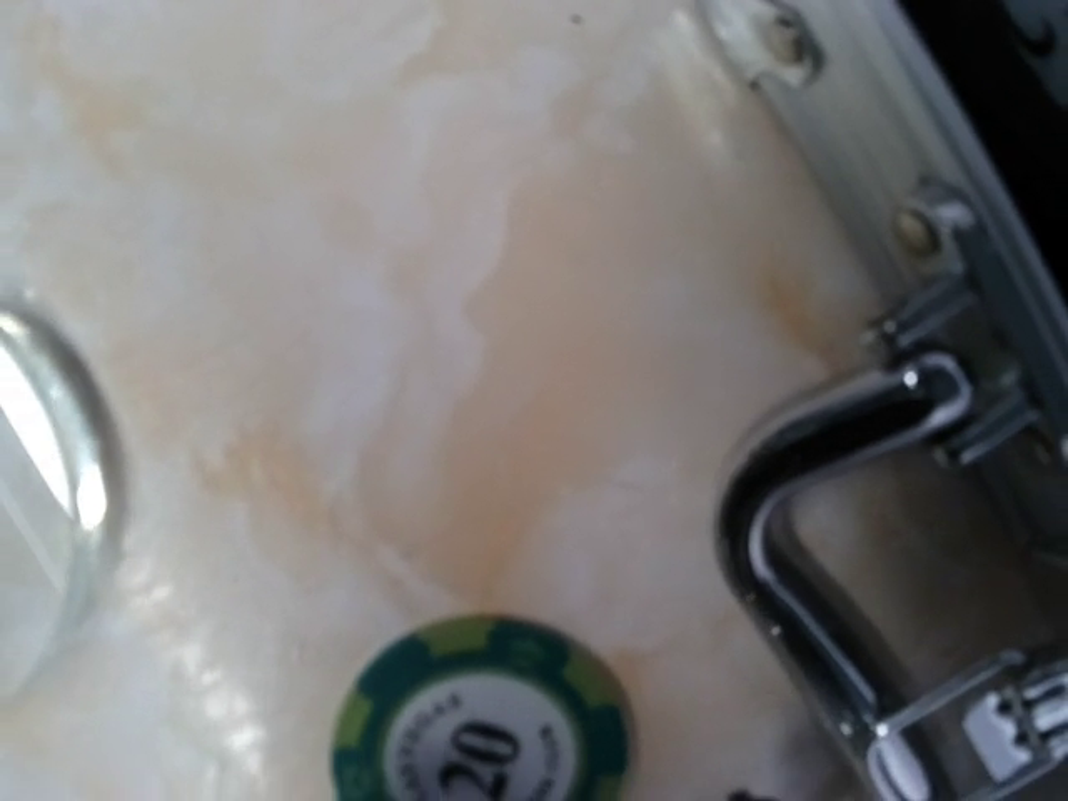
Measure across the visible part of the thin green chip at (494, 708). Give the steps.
Physical size ≈ 3.8 cm
Edges: (342, 708), (624, 708)
Apparent size = 624 - 342 = 282 px
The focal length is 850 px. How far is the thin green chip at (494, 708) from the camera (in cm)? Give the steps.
Depth = focal length * physical size / apparent size = 850 * 3.8 / 282 = 11.5 cm
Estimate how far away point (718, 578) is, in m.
0.112
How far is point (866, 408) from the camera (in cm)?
8.9
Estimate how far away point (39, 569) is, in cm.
10.2
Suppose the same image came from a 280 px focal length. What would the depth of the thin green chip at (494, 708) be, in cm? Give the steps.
Depth = focal length * physical size / apparent size = 280 * 3.8 / 282 = 3.8 cm
